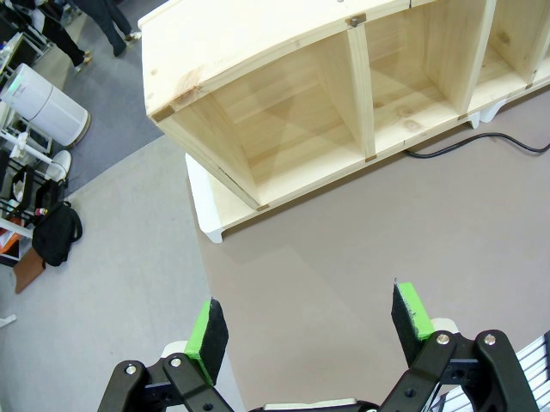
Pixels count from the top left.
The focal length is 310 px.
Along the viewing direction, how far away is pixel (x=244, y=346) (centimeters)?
49.8
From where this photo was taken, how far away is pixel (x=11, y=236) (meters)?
1.820
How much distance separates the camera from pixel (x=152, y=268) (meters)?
1.516
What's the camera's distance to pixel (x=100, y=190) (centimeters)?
182.4
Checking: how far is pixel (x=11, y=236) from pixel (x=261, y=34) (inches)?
103.1
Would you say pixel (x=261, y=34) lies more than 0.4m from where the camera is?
No.
